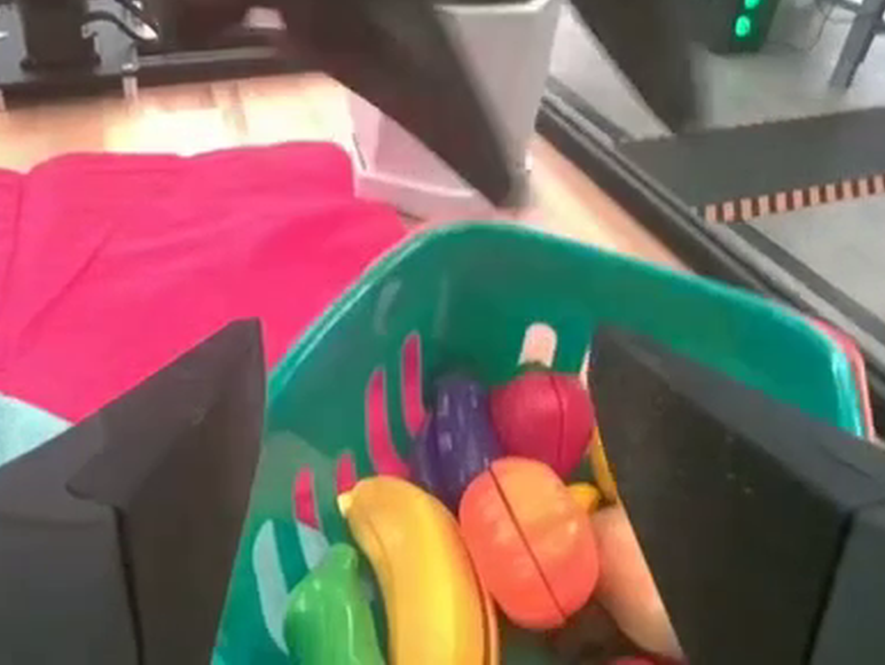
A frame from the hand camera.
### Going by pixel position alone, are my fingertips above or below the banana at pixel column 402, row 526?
The fingertips appear above the banana at pixel column 402, row 526 in the image.

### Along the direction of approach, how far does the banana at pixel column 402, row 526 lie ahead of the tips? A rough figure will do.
Looks like 0.11 m.

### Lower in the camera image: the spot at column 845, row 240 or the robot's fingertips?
In the camera image, the robot's fingertips appear lower than the spot at column 845, row 240.

